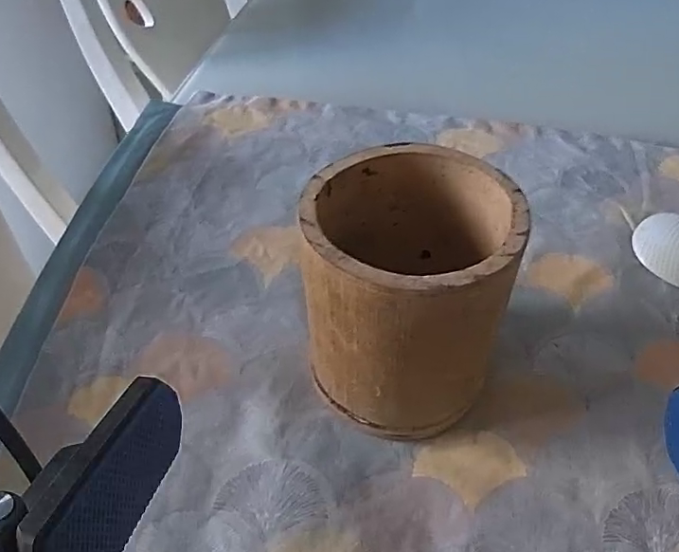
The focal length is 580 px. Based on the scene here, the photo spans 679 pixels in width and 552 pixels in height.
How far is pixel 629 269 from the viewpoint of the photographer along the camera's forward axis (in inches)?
14.36

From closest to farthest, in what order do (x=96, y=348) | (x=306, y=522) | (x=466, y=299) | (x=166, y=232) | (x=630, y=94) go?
1. (x=466, y=299)
2. (x=306, y=522)
3. (x=96, y=348)
4. (x=166, y=232)
5. (x=630, y=94)

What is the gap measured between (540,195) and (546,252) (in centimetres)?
5.7

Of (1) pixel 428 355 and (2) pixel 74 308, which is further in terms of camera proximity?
(2) pixel 74 308

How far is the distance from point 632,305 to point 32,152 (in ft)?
1.68

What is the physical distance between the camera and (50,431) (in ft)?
0.95

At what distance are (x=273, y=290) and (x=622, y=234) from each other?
25.0 centimetres

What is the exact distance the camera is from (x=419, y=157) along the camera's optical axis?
26.0 centimetres

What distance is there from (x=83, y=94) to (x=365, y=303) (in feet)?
4.17

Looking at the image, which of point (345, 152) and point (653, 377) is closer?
point (653, 377)

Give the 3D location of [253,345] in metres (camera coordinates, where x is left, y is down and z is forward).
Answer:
(0.050, 0.040, 0.332)

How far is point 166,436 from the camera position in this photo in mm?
109

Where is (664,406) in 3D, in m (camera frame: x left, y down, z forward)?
(-0.186, 0.081, 0.296)

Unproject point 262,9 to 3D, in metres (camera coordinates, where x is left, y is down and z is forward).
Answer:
(0.101, -0.319, 0.650)

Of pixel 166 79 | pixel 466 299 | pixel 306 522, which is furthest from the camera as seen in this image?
pixel 166 79

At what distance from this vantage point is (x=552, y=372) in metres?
0.32

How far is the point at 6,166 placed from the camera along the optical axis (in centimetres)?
45.4

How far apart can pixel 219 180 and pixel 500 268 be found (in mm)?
271

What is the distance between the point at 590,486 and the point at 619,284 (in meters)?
0.15

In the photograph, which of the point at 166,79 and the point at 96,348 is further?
the point at 166,79

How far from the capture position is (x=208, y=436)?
29.4 centimetres

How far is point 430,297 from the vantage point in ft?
0.69

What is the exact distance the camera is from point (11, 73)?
3.156ft
